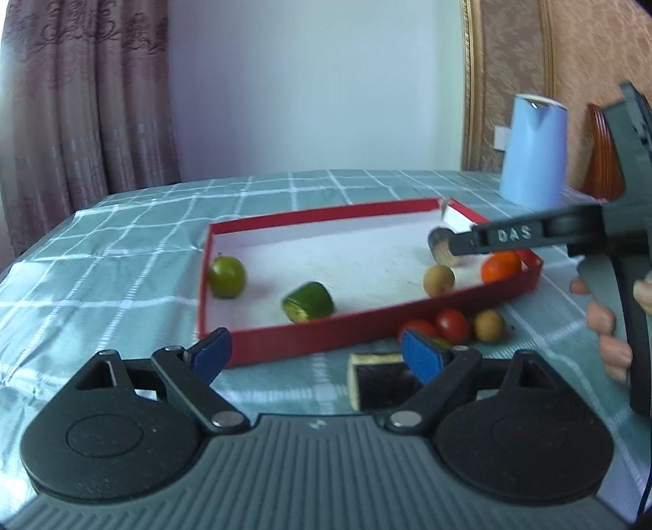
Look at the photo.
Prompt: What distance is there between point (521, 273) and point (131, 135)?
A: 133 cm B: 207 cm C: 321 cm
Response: A

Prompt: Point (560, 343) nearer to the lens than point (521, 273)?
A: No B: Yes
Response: B

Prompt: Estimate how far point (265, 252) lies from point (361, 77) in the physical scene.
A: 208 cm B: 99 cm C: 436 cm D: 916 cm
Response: B

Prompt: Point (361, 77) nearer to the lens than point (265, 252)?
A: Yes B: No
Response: B

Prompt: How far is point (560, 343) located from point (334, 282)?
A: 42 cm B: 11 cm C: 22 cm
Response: C

